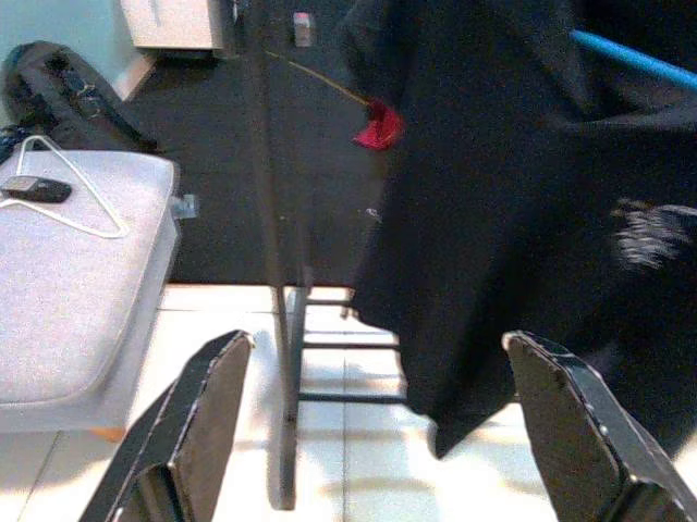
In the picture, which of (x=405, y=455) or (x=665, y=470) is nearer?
(x=665, y=470)

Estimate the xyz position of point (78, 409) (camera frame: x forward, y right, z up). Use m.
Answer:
(0.684, -0.421, -0.233)

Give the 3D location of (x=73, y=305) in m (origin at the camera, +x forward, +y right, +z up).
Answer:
(0.664, -0.417, -0.068)

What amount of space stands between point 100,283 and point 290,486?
0.466m

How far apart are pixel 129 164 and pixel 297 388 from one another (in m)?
0.580

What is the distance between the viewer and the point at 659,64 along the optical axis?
25.9 centimetres

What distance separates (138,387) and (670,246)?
0.992 metres

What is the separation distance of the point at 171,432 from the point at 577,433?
7.2cm

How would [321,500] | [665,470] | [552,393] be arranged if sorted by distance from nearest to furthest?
1. [665,470]
2. [552,393]
3. [321,500]

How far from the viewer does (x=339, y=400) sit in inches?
31.38

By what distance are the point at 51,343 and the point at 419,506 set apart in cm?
66.7

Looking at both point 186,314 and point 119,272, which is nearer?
point 119,272

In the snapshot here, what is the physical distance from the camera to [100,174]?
2.914 ft

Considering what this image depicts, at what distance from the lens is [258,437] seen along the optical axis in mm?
890

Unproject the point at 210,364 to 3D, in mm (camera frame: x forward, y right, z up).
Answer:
(90, -28, -21)

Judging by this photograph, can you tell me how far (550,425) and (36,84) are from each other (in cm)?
147.1

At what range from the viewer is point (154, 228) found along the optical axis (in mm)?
826

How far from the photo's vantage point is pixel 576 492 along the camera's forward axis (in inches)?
3.14

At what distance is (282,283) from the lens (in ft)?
2.065

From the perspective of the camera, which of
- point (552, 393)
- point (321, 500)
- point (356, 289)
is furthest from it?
point (321, 500)

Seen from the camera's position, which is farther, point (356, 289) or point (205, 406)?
point (356, 289)

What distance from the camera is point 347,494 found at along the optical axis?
82.2 centimetres

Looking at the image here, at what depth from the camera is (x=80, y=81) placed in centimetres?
126.0
